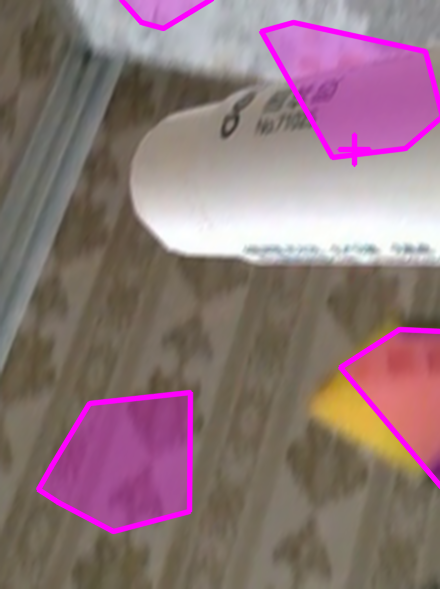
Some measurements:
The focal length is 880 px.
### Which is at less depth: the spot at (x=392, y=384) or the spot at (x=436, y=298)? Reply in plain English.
The spot at (x=392, y=384), it seems.

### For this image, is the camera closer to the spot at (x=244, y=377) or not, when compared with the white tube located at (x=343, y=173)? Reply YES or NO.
NO.

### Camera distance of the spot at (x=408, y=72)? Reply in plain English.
That's 8.9 cm.

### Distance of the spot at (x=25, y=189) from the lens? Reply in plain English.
It's 82.2 cm away.

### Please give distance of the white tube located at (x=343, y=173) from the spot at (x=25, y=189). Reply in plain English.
It's about 76.0 cm.

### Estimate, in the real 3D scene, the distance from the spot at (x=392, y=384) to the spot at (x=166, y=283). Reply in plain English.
Around 54.4 cm, point to point.

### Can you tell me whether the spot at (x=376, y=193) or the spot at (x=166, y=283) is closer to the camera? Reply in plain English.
The spot at (x=376, y=193), it seems.

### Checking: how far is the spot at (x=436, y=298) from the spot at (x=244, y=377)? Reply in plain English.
About 17.9 cm apart.

